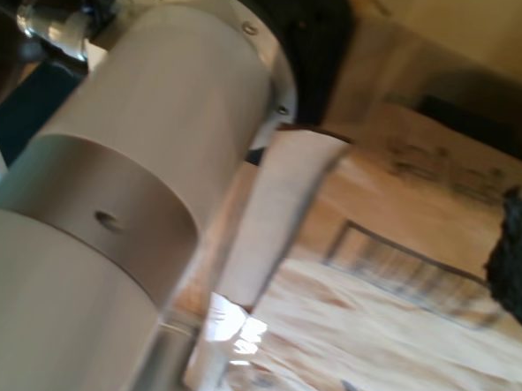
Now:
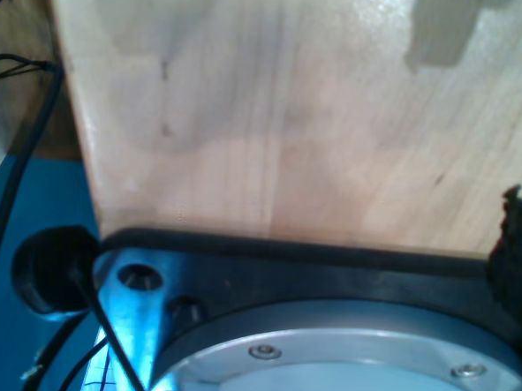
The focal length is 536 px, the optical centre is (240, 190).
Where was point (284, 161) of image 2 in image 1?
out of view
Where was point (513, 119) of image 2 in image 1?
out of view
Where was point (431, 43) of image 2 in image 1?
out of view
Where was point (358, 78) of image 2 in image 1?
out of view
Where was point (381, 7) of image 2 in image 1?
out of view
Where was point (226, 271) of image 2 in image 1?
out of view
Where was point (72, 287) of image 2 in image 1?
out of view
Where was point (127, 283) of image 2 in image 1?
out of view
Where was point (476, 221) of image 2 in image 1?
out of view
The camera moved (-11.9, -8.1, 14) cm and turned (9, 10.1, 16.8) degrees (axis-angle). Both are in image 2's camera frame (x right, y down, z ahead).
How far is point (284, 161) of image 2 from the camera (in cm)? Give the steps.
In image 1: out of view, so can't triangulate
Estimated depth ≈ 11.5 cm
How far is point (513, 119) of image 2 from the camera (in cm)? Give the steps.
In image 1: out of view, so can't triangulate
Estimated depth ≈ 10.4 cm
